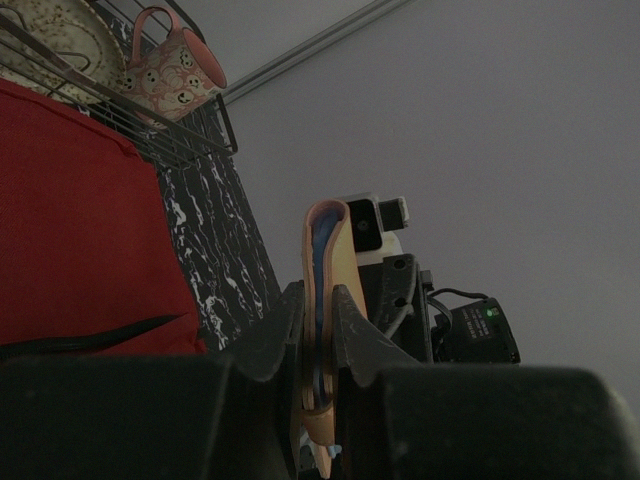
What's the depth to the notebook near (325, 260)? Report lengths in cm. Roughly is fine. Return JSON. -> {"value_cm": 14}
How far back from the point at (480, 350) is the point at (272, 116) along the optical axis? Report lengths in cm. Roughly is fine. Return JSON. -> {"value_cm": 60}
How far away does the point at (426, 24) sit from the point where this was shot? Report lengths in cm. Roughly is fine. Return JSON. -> {"value_cm": 81}
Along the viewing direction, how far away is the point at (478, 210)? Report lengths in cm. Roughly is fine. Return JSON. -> {"value_cm": 77}
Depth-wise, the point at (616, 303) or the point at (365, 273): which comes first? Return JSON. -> {"value": "point at (365, 273)"}
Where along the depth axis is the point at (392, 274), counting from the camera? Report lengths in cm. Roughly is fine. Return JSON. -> {"value_cm": 26}
